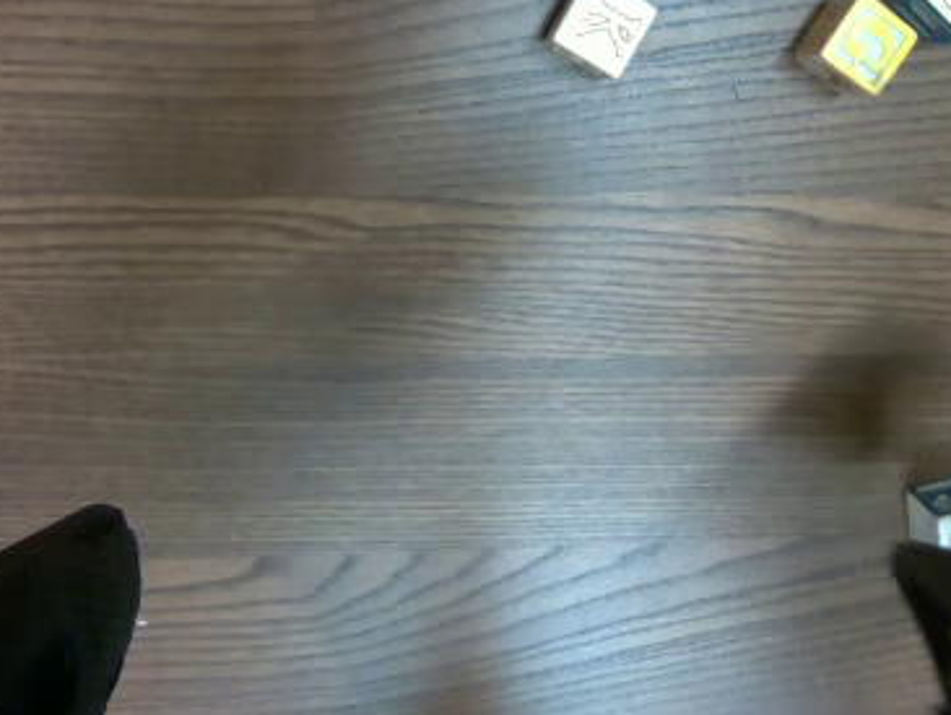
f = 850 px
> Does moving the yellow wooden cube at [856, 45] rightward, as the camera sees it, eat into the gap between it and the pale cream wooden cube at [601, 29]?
no
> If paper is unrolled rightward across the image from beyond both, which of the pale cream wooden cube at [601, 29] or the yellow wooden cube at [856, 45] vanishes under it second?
the yellow wooden cube
